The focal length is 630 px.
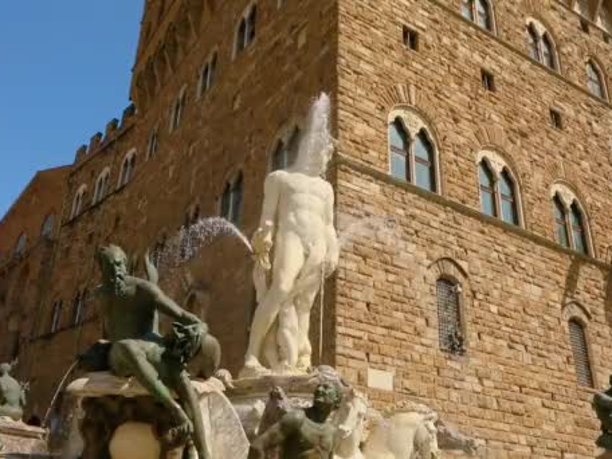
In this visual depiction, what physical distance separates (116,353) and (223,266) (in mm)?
7666

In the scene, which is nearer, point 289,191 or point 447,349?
point 289,191

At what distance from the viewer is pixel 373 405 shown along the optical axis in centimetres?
761

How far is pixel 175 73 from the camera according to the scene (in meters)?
17.7

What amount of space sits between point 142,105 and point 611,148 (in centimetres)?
1307

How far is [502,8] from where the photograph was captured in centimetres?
1324

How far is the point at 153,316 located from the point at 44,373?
51.2 ft

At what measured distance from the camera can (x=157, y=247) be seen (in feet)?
46.1

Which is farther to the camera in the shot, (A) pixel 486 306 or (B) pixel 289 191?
(A) pixel 486 306

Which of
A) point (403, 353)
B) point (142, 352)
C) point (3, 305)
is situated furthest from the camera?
point (3, 305)

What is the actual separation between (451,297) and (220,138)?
5754mm

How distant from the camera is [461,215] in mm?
10009

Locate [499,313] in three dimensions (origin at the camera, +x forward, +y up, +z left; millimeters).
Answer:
(9649, -1251, -2882)

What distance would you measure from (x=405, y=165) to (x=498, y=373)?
3.31 m

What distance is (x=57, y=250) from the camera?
20699 millimetres

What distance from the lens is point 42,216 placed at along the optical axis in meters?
23.9

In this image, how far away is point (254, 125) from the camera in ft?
37.2

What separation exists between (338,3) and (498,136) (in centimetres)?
372

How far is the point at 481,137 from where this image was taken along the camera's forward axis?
11129mm

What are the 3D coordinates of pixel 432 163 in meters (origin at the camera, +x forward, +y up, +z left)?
(10.24, 1.06, -2.01)

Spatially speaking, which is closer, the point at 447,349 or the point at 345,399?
the point at 345,399

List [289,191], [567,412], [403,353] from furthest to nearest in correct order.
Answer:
[567,412], [403,353], [289,191]

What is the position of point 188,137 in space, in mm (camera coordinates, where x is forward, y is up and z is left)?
(14605, 2141, 2735)
